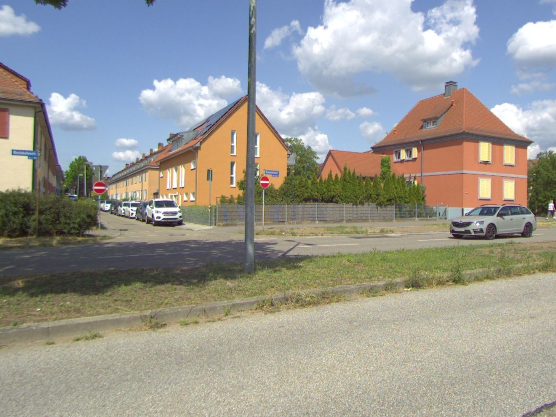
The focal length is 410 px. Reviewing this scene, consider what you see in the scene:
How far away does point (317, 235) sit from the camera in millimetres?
17514

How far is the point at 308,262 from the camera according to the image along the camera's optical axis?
8.31m

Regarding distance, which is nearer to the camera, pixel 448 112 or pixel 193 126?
pixel 448 112

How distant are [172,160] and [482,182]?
31173 mm

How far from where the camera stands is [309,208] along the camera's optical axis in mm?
26415

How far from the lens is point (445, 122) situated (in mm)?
32835

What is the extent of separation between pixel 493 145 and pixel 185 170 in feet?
89.8

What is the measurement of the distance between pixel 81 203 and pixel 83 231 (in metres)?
1.16

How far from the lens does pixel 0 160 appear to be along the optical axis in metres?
21.6

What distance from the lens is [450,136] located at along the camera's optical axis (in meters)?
31.4

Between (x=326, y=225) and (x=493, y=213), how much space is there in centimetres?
773

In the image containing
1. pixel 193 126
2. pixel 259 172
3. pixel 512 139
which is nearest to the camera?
pixel 259 172

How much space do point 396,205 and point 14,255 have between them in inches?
974

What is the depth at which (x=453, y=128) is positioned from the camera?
30.9 meters

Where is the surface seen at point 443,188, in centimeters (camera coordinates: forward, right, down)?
(3208, 1302, -151)

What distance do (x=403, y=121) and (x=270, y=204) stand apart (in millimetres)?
19677

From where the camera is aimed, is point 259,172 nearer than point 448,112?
Yes

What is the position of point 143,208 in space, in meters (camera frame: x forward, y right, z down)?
(31.06, -9.88, 0.00)

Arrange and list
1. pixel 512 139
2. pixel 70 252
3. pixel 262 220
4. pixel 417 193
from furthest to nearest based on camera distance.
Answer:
pixel 512 139 → pixel 417 193 → pixel 262 220 → pixel 70 252

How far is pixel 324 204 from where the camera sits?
88.4 feet

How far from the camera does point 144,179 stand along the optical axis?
2406 inches

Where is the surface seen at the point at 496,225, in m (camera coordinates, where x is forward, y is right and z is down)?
(17.40, 9.34, 0.71)

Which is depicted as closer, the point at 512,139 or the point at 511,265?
the point at 511,265
